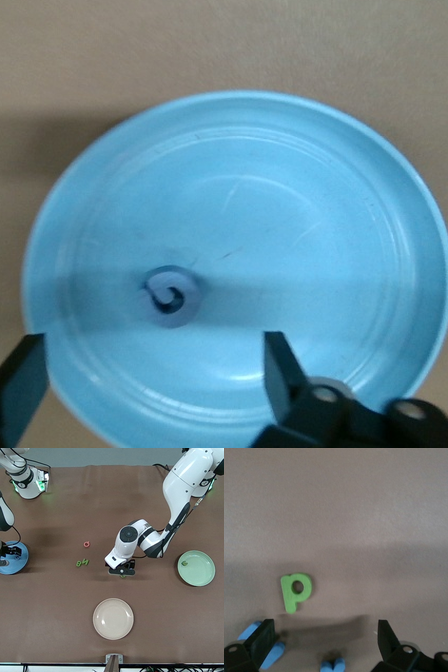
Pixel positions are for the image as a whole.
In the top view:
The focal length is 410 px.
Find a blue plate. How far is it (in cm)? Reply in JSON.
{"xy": [348, 257], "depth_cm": 20.3}
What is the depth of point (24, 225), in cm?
20.6
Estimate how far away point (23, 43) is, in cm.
18.4
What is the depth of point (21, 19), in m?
0.182
